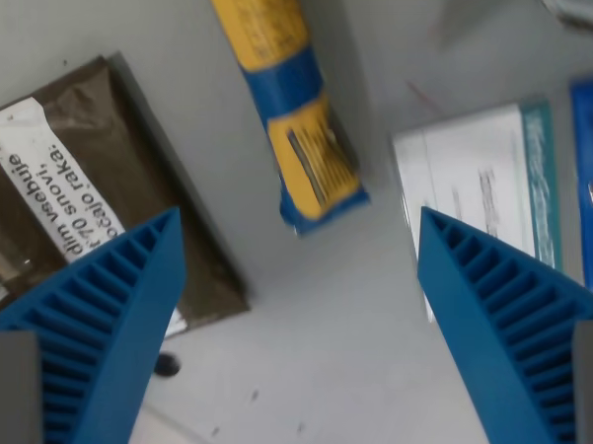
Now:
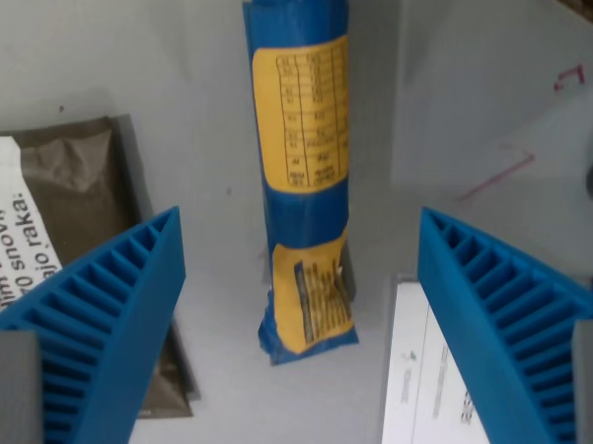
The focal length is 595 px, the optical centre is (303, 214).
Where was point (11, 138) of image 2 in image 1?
[32, 99]
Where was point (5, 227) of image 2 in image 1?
[50, 178]
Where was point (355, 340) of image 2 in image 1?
[366, 198]
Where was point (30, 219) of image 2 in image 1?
[67, 165]
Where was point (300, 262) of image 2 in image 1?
[290, 130]
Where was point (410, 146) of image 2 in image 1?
[364, 5]
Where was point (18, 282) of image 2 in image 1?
[75, 226]
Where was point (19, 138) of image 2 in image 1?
[38, 97]
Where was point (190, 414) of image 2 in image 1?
[248, 308]
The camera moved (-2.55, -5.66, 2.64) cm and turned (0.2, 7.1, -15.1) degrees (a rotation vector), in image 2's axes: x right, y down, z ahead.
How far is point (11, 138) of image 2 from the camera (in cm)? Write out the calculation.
In image 1: (32, 99)
Lens distortion: small
Corrected for the turn = (32, 99) rotated by (-0.2, -7.1, 15.1) degrees = (-19, 13)
Disparity in y = 13 - 138 = -125 px
Pixels from centre = 13 - 214 = -201 px
Depth = (focal length * move down - pixels from centre * move ahead) / disparity = (595 * (-5.66) - (-201) * 2.64) / (-125) = (-3367.7 - (-530.64)) / (-125) = -2837.06 / (-125) = 22.7 cm
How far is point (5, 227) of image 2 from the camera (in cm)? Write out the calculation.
In image 1: (50, 178)
Lens distortion: small
Corrected for the turn = (50, 178) rotated by (-0.2, -7.1, 15.1) degrees = (-22, 99)
Disparity in y = 99 - 227 = -128 px
Pixels from centre = 99 - 214 = -115 px
Depth = (focal length * move down - pixels from centre * move ahead) / disparity = (595 * (-5.66) - (-115) * 2.64) / (-128) = (-3367.7 - (-303.6)) / (-128) = -3064.1 / (-128) = 23.9 cm
